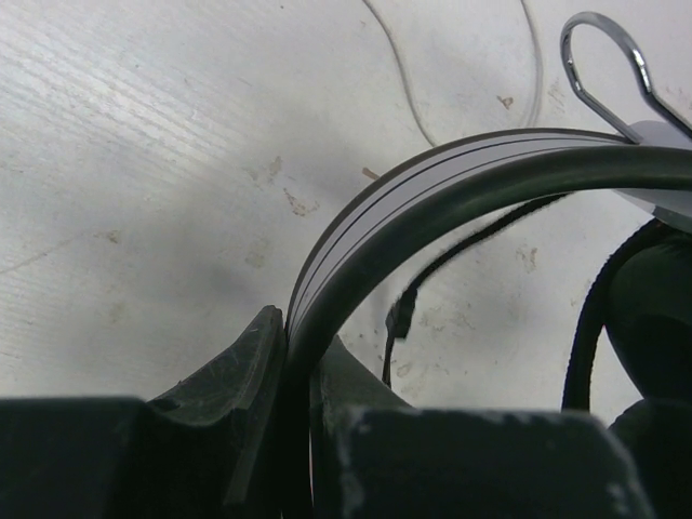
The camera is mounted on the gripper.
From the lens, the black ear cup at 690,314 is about 0.118 m away.
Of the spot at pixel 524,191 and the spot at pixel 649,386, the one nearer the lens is the spot at pixel 524,191.
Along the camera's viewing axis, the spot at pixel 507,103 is 0.266 m out.
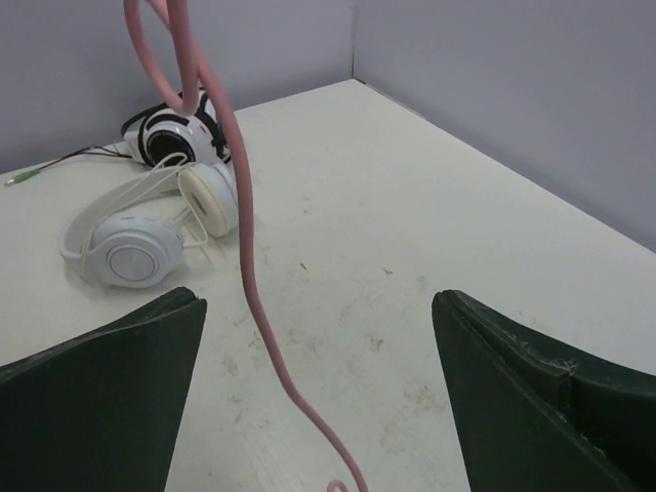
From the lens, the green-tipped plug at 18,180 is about 0.608 m away.
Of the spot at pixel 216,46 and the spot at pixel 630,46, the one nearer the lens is the spot at pixel 630,46.
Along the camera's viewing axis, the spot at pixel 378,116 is 0.763 m out.
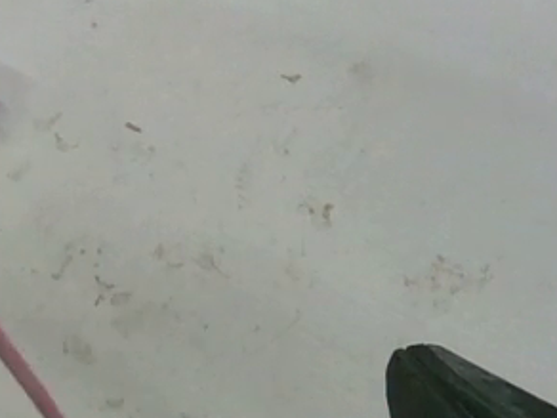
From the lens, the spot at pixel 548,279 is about 0.378 m away.
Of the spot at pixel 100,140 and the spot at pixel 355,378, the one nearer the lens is the spot at pixel 355,378.
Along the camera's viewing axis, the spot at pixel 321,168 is 0.431 m out.
